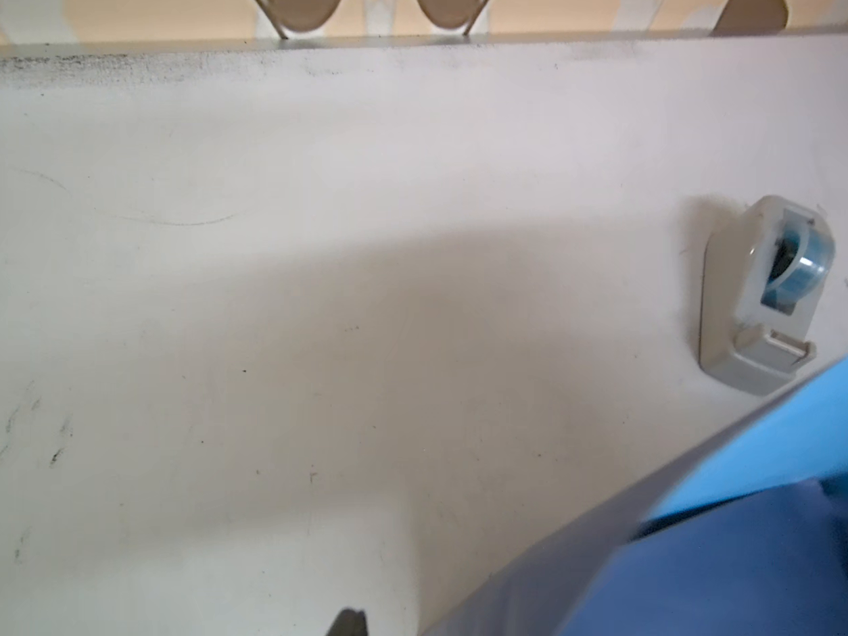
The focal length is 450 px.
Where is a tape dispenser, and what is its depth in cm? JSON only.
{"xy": [767, 260], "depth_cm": 29.1}
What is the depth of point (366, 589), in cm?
23.0
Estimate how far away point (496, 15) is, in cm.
40.8
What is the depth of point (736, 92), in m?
0.42
